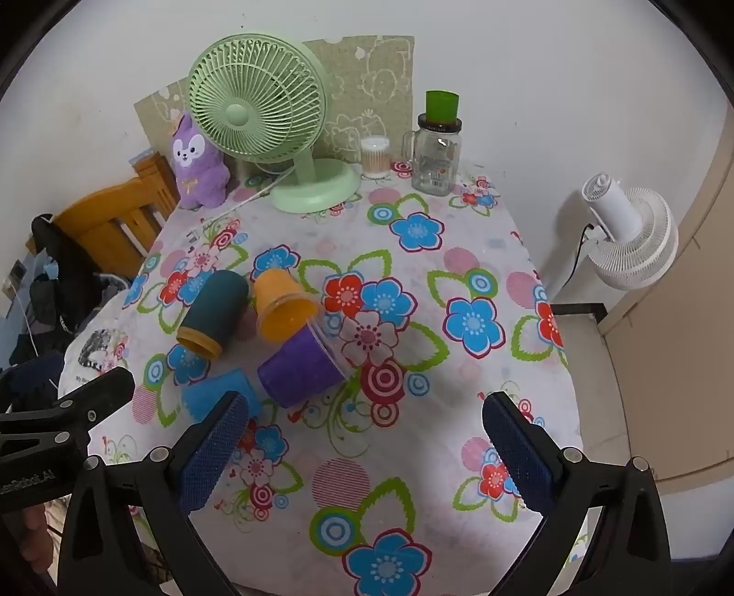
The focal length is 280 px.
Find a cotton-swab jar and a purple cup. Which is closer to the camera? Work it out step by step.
Cotton-swab jar: pixel (375, 158), depth ≈ 46.8 cm
Purple cup: pixel (302, 369), depth ≈ 25.3 cm
Compare the depths: 25.3 < 46.8
Closer: purple cup
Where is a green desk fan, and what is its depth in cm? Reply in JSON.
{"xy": [258, 98], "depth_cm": 24.5}
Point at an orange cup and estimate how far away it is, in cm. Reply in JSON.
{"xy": [279, 321], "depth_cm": 32.5}
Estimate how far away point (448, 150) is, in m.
0.39
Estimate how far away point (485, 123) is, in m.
0.45
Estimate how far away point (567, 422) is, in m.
0.25
